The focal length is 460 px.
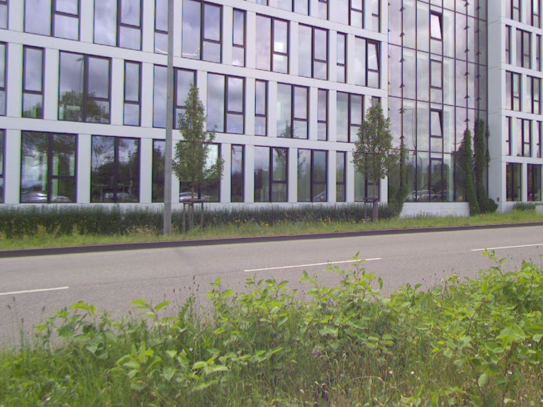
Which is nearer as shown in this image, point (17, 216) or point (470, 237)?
point (470, 237)

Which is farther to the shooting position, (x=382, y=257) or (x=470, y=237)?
(x=470, y=237)

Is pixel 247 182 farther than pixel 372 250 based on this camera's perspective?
Yes

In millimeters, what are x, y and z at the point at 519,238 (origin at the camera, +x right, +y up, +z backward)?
(6693, -906, -12045)

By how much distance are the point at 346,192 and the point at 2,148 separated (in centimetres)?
1773

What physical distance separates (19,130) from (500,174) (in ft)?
105

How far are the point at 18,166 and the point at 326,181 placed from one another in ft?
51.2

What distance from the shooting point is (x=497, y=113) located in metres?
34.7

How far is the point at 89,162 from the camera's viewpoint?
21.6m

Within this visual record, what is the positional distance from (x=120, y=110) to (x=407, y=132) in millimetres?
24243

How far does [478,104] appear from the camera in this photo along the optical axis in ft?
118

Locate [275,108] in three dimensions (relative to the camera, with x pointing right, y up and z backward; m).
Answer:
(0.22, 5.11, -25.78)

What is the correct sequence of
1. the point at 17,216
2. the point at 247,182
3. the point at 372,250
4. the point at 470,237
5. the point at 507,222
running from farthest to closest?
the point at 247,182
the point at 17,216
the point at 507,222
the point at 470,237
the point at 372,250

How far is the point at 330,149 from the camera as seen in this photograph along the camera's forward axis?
27.5 meters

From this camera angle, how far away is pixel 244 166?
24935 mm

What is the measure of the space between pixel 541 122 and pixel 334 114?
21.3 m

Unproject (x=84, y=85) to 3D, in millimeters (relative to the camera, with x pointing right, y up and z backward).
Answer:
(-8429, 5160, -21449)

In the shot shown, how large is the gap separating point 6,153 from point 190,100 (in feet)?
26.0

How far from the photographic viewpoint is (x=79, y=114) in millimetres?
21275

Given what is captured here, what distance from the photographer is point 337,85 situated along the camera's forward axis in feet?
90.3

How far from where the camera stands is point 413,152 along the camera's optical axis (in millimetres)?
32202

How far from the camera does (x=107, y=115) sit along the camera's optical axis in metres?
21.9

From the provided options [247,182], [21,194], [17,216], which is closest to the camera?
[17,216]
